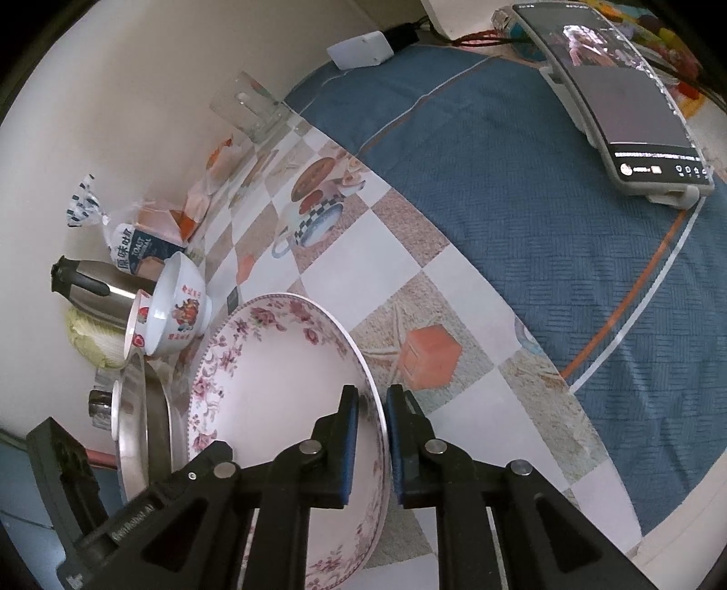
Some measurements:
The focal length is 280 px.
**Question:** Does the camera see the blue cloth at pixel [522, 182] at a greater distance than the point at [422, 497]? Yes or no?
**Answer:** yes

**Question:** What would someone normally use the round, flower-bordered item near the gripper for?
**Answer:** Serving or eating food

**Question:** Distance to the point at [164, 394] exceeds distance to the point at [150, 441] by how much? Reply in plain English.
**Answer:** It's 2 inches farther away.

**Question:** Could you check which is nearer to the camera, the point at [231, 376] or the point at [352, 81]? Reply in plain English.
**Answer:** The closer one is the point at [231, 376].

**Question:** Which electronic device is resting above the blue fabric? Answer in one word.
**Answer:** Smartphone

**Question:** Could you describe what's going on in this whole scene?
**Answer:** A black robot gripper reaches over a table, with its fingers at the rim of a white plate that has a pink floral border. The table has a checkered covering with kitchen-themed pictures and a blue cloth with orange and white stripes, and a smartphone sits on the blue part. Bowls, a metal pot, a clear glass and some packaged items are gathered along the wall.

